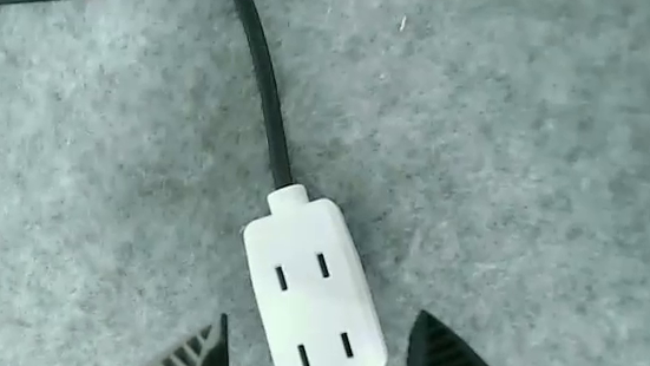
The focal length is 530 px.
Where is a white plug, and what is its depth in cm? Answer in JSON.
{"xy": [317, 313], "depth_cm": 13.9}
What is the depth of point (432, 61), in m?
0.155
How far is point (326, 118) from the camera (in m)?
0.163
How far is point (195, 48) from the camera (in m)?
0.171
